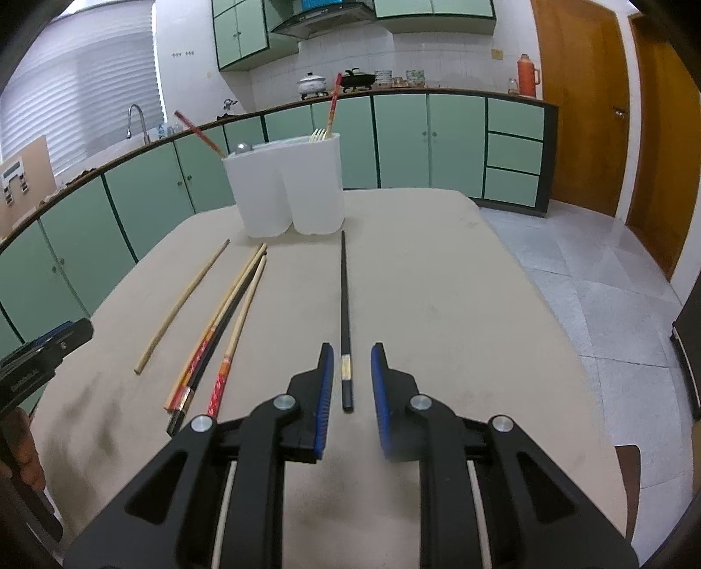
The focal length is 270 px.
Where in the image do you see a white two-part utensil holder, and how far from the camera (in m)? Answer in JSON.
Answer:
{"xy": [289, 188], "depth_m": 0.310}

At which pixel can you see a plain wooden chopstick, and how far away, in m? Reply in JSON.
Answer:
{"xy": [180, 303], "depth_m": 0.254}

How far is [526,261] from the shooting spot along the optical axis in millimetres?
1087

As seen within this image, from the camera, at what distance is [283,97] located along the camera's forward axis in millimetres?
2087

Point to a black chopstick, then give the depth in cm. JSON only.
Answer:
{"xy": [345, 302], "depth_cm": 22.8}

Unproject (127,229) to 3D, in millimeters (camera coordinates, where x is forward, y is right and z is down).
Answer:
(1053, -1220, -313)

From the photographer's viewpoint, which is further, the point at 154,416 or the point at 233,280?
the point at 233,280

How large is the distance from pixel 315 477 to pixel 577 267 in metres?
1.477

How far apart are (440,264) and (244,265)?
21.8 cm

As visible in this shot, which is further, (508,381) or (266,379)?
(266,379)

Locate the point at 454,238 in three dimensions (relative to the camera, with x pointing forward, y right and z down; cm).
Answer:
(30.2, 12.2, -5.8)

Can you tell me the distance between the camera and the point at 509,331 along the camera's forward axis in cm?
18.3

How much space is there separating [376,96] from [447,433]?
1.847 metres

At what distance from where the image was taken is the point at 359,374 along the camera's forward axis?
6.82 inches

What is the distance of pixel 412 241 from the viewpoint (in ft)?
0.996

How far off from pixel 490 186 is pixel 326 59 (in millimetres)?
1770

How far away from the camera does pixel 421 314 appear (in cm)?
21.1

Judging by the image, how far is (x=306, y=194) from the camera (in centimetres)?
31.2

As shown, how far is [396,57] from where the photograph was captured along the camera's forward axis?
5.037 feet

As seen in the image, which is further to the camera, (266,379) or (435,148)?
(435,148)
